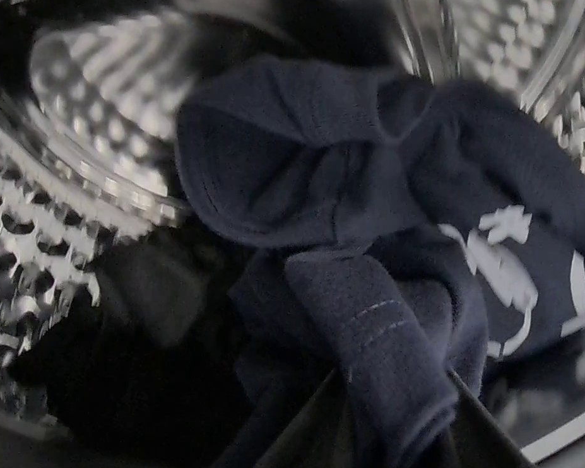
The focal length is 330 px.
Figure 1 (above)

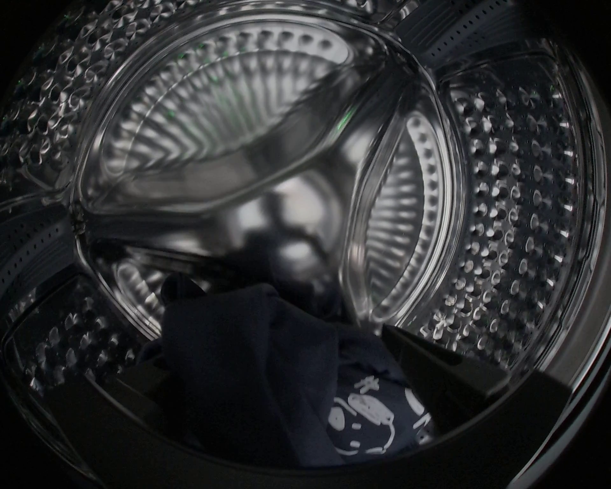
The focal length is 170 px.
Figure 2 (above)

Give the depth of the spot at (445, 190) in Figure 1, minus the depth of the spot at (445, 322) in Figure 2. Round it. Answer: -11 centimeters
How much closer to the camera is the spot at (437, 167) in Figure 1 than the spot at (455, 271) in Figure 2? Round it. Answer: 11 centimeters
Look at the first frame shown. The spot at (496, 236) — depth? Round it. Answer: 8 centimeters
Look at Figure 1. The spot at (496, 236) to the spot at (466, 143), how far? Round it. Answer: 3 centimeters
